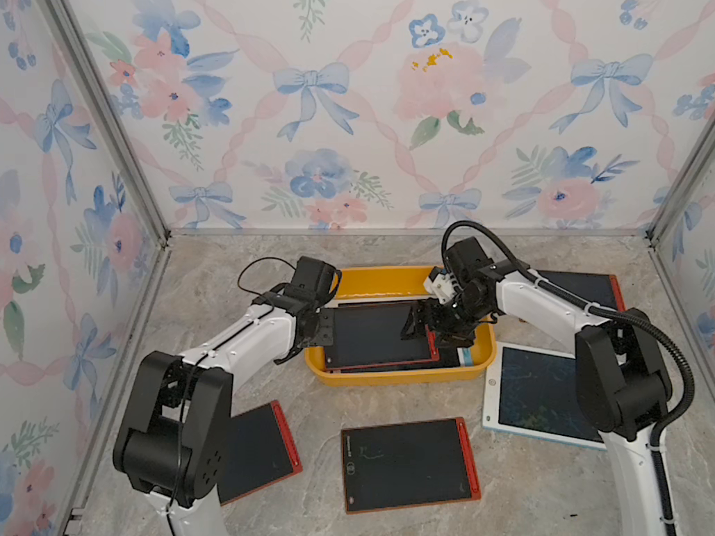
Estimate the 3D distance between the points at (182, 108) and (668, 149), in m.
1.00
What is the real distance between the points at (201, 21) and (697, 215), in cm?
106.3
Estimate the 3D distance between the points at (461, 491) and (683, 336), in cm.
57.8
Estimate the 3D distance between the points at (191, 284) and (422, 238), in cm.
53.1
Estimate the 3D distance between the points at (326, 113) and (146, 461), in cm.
74.9
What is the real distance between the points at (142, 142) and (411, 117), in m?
0.56
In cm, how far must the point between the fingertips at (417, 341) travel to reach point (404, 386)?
8.8
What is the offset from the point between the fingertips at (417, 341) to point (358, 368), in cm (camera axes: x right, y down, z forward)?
-11.2, 4.8, -2.0
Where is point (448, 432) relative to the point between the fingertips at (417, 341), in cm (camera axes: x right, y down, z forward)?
5.0, 15.4, -7.4
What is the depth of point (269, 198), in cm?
119.5
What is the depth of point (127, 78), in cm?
96.5
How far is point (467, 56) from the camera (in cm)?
94.3
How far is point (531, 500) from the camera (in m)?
0.85
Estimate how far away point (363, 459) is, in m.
0.89
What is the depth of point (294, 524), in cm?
82.8
